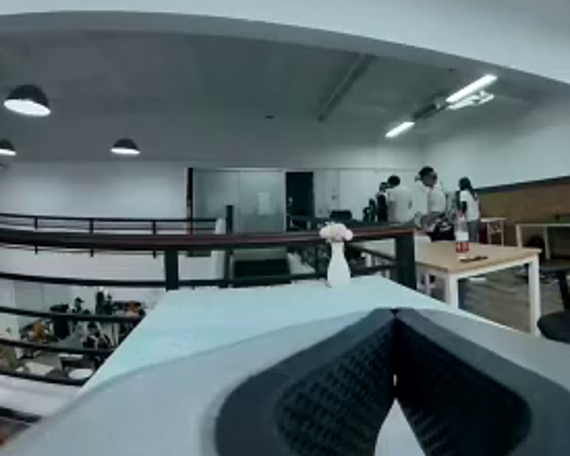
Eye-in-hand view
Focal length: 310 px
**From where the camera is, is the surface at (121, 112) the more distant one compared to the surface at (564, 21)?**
yes

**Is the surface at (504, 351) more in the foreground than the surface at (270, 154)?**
yes

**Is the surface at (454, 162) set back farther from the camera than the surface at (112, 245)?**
yes

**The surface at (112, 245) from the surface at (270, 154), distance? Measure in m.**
5.1m

